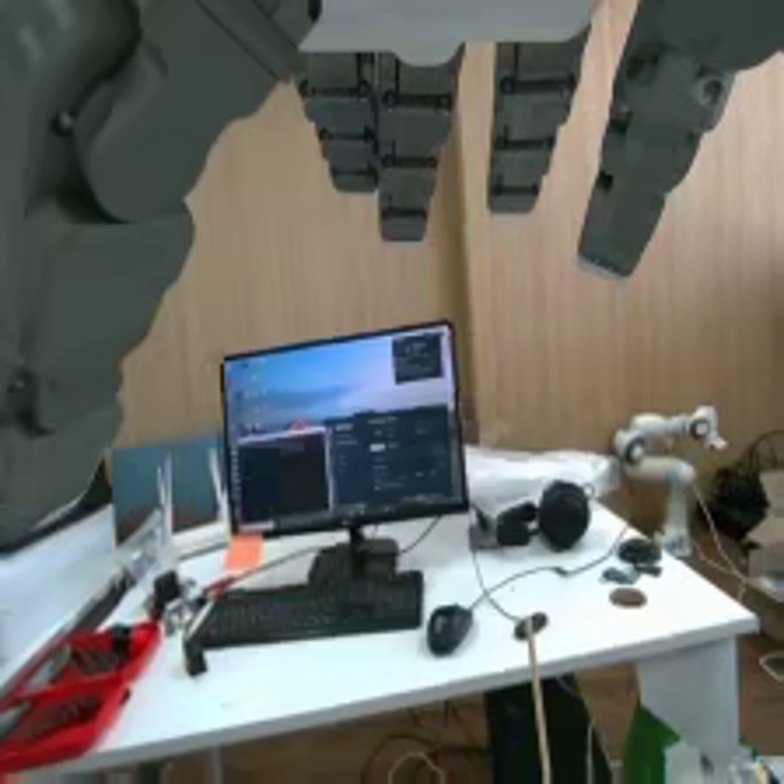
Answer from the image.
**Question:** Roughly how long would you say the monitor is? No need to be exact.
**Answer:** Around 51 cm.

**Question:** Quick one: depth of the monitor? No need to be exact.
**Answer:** Around 107 cm.

